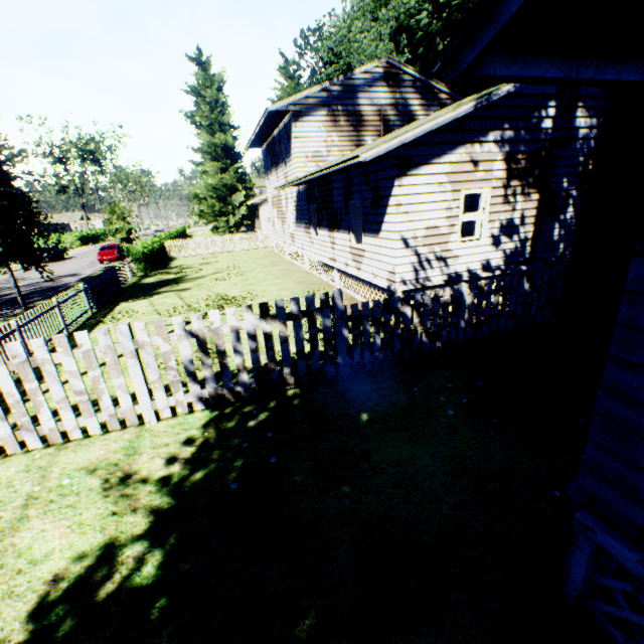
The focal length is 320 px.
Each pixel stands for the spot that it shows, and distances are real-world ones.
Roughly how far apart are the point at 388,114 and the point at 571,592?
20.2 m

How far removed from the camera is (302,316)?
244 inches

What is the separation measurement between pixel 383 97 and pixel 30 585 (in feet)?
69.6

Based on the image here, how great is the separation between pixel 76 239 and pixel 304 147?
5477cm

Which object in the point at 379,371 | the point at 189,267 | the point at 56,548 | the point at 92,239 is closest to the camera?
the point at 56,548

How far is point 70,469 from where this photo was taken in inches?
196

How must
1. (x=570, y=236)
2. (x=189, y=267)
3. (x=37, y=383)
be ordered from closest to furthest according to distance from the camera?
1. (x=37, y=383)
2. (x=570, y=236)
3. (x=189, y=267)

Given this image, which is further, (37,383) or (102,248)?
(102,248)

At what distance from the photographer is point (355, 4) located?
2694 centimetres

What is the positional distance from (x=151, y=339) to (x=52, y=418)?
2.01m

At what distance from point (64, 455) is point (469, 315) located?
828cm

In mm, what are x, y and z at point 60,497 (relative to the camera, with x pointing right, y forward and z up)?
(-3624, 4469, -2437)

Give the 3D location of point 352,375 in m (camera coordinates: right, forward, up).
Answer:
(0.67, 7.00, -1.17)

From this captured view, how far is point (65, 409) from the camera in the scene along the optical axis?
5.32 meters

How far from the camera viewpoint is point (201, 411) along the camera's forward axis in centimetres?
618

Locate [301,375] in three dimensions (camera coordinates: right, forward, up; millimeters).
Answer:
(-418, 6531, -1092)

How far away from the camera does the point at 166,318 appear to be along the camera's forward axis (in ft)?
39.6

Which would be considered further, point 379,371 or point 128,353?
point 379,371

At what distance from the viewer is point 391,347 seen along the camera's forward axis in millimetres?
8172

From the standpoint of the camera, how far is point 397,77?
1714 centimetres

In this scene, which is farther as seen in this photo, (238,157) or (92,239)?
(92,239)

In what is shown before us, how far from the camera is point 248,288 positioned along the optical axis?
15.8m

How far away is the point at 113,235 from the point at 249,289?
21127mm
